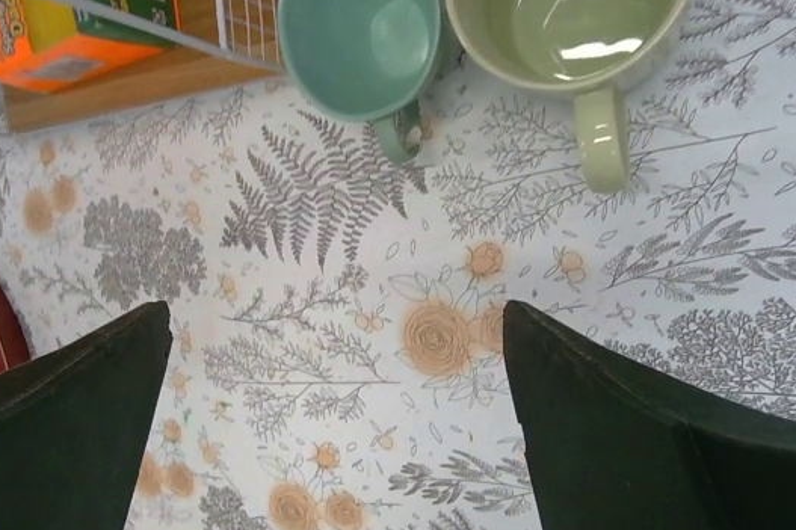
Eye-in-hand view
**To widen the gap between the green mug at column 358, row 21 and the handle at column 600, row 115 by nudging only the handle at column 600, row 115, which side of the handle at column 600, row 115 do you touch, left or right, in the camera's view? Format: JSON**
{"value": "left"}

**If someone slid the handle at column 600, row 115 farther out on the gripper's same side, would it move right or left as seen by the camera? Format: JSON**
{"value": "right"}

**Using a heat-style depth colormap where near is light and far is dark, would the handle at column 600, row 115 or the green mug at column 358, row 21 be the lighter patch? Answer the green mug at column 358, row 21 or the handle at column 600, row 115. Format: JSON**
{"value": "the handle"}

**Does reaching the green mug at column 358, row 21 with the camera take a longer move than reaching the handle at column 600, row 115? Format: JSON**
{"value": "yes"}

